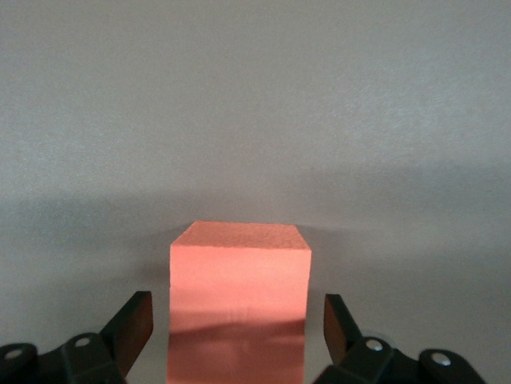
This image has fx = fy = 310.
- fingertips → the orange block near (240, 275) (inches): 1.9
